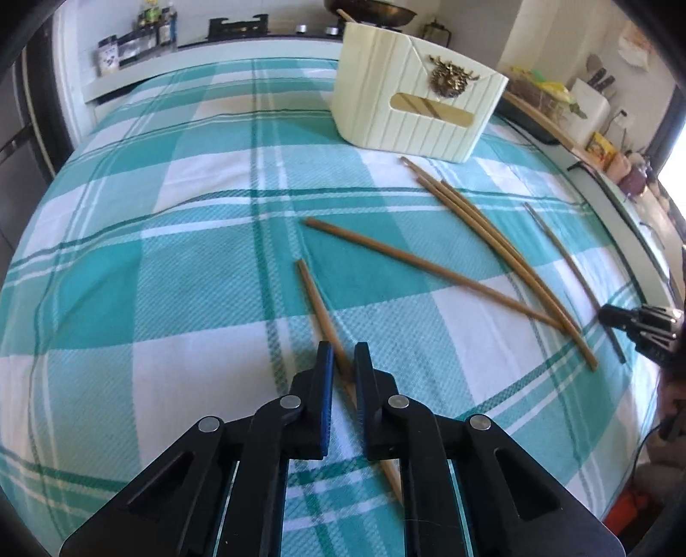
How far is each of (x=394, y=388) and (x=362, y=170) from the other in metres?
0.187

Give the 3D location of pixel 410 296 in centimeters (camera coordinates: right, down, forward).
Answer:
(4.1, 0.8, 15.4)

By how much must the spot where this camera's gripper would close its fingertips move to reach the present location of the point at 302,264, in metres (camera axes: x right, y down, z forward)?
(-0.022, -0.046, 0.022)

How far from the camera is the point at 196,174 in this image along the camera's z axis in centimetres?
18.1

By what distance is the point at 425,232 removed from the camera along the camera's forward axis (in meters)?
0.187

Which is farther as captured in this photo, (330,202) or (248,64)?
(248,64)

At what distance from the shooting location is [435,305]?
0.507 ft

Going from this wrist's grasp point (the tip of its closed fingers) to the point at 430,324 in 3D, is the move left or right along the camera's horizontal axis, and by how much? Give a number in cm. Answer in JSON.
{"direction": "right", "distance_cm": 5.2}

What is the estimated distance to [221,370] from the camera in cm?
11.2

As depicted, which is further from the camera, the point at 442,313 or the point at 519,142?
the point at 519,142

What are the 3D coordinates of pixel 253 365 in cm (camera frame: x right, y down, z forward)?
(-4.1, 3.9, 11.7)

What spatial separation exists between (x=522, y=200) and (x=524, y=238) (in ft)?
0.281

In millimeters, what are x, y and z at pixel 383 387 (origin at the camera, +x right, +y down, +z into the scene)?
(15, 36, 86)

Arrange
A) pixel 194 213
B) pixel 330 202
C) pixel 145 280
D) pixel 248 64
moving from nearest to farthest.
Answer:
pixel 145 280 → pixel 194 213 → pixel 330 202 → pixel 248 64

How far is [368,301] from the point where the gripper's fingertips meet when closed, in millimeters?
34

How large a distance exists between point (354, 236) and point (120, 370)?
0.529 ft

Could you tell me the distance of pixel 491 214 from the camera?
0.222 m

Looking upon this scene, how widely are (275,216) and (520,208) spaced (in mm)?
268

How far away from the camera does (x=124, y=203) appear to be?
0.154m

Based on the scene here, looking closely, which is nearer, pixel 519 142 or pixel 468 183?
pixel 468 183

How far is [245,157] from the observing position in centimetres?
20.1

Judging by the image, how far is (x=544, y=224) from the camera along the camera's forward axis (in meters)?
0.244

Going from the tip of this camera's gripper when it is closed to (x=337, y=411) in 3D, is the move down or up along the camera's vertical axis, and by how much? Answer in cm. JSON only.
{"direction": "down", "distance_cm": 2.4}

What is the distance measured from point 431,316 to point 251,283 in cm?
10.5

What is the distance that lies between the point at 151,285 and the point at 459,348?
18.5 centimetres

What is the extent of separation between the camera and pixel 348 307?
0.143 meters

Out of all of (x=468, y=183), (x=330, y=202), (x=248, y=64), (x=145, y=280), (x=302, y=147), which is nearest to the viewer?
(x=145, y=280)
